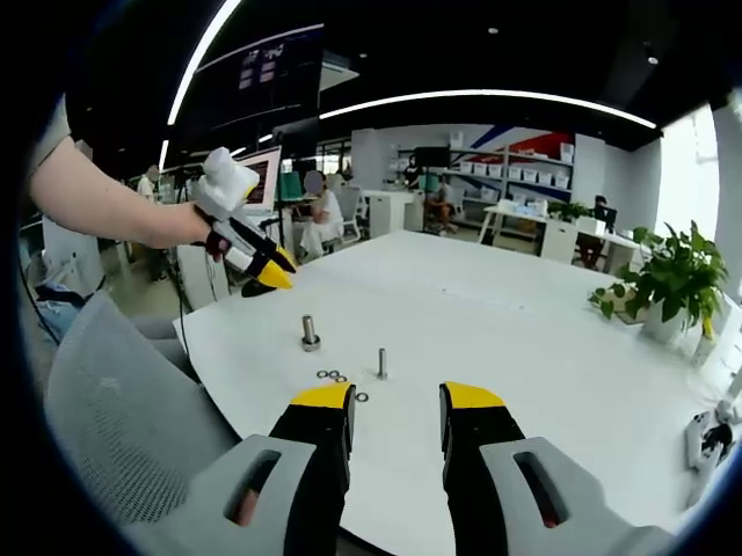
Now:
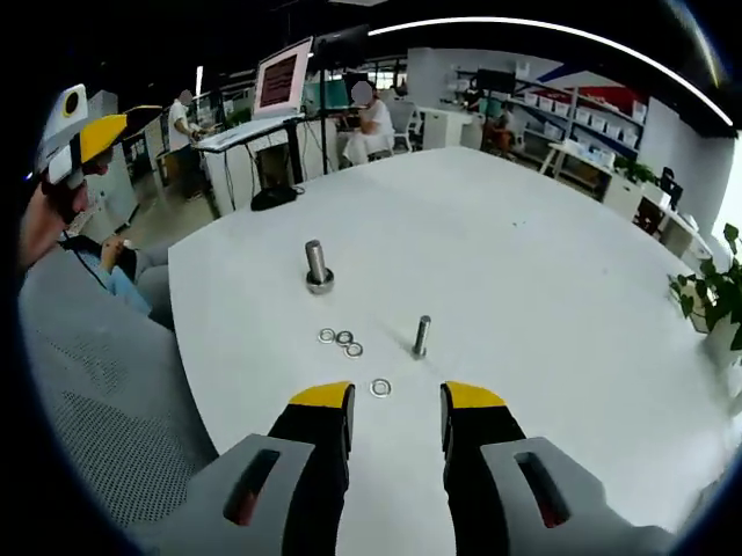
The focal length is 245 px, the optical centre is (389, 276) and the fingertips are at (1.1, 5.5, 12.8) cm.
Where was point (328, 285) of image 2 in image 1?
[317, 345]
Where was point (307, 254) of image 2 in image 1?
[303, 324]
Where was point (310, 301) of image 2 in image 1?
[305, 356]
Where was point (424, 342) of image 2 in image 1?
[384, 367]
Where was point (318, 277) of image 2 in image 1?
[310, 340]
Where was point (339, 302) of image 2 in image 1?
[327, 354]
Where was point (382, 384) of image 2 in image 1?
[362, 395]
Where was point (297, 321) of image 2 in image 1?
[296, 370]
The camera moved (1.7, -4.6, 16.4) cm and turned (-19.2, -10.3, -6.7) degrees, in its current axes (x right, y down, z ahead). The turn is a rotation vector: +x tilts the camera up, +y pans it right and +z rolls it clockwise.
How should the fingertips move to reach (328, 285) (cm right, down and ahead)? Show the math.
In image 1: (317, 345)
Lens distortion: too large to triangulate
Depth by eye ≈ 29.7 cm
Right of the camera ≈ -7.6 cm
Down from the camera ≈ 1.1 cm
Offset = (right, down, depth) - fingertips = (-7.6, 1.1, 29.7) - (1.1, 5.5, 12.8) = (-8.7, -4.4, 16.9) cm
Would closing now pinch that exact spot? no
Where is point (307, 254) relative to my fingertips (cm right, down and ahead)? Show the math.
In image 1: (303, 324)
Lens distortion: too large to triangulate
Depth by eye ≈ 26.5 cm
Right of the camera ≈ -9.2 cm
Down from the camera ≈ -2.5 cm
Offset = (right, down, depth) - fingertips = (-9.2, -2.5, 26.5) - (1.1, 5.5, 12.8) = (-10.3, -8.0, 13.7) cm
Would closing now pinch that exact spot? no
